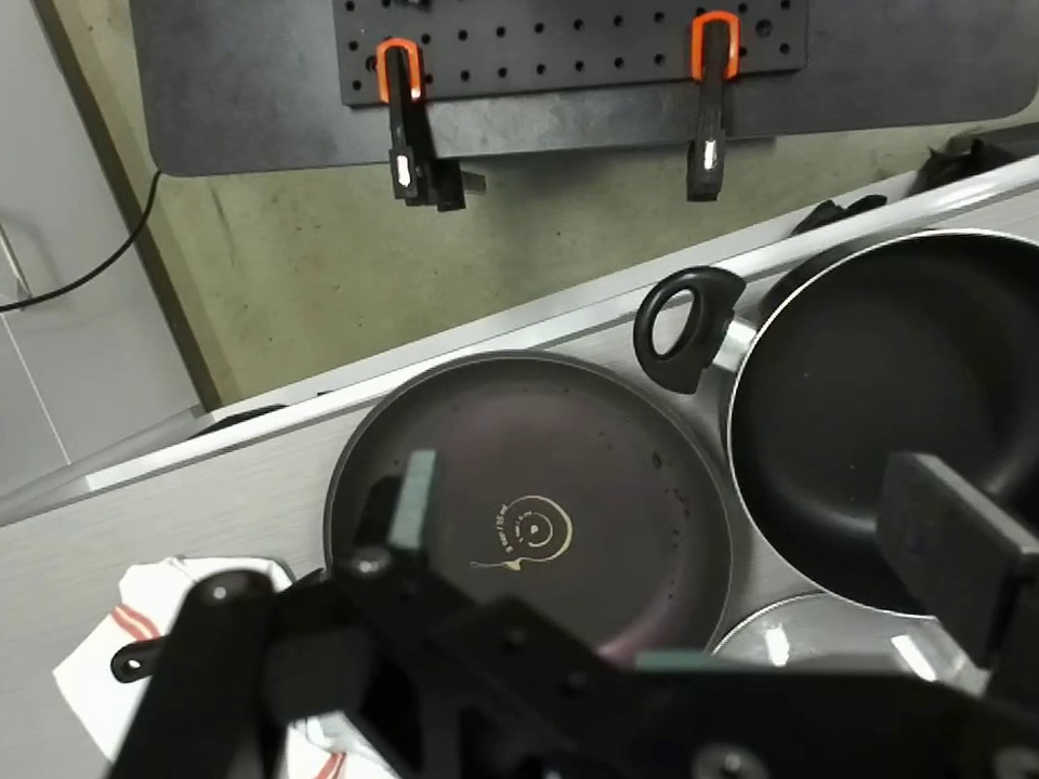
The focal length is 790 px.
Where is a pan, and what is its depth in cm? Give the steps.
Pixel: (599, 433)
Edges: (353, 432), (732, 550)
Apparent span = √((732 − 353)² + (550 − 432)²) = 397 px
Physical span ≈ 29.5 cm
Distance = focal length × physical span / apparent span = 790 × 29.5 / 397 = 58.7 cm
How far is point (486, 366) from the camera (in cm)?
59.7
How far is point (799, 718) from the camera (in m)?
0.089
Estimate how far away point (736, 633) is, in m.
0.620
